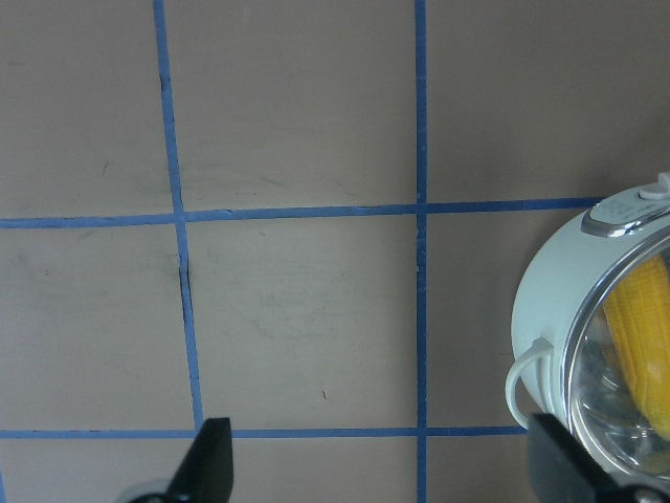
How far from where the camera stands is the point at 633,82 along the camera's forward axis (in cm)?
43.6

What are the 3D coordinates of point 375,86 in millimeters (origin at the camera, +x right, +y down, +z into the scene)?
(33, -151, 447)

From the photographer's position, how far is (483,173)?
0.458 m

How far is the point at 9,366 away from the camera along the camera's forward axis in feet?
1.709

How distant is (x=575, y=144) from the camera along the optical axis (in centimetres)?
44.9

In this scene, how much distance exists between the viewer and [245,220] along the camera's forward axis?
477 millimetres

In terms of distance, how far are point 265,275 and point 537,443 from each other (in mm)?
375

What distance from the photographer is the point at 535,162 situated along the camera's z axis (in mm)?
454

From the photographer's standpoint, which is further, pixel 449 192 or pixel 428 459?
pixel 428 459

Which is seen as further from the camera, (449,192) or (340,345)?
(340,345)

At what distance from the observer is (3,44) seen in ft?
1.490

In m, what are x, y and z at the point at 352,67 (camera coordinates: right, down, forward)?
(0.012, -0.168, 0.444)

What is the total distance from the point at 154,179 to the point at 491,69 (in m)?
0.334

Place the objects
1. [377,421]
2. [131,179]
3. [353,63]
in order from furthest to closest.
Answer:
[377,421], [131,179], [353,63]

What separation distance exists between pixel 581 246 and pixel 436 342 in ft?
0.571

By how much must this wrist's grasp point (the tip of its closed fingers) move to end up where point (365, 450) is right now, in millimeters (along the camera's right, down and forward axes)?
(17, 156, 360)

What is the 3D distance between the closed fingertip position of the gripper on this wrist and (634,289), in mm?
319

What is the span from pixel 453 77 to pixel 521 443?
0.380 meters

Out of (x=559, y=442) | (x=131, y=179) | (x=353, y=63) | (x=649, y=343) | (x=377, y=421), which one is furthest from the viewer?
(x=377, y=421)

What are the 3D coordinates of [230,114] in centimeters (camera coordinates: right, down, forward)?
(-10.3, -12.8, 45.7)

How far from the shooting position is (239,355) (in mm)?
506

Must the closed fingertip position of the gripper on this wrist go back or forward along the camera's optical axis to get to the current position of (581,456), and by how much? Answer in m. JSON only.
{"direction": "back", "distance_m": 0.042}

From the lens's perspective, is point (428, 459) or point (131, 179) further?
point (428, 459)

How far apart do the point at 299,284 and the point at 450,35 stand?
0.272 metres

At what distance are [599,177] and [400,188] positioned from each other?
7.33 inches

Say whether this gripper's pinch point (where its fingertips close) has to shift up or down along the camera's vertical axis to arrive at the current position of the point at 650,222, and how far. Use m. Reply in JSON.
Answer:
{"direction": "up", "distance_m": 0.079}

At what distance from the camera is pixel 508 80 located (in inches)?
17.35
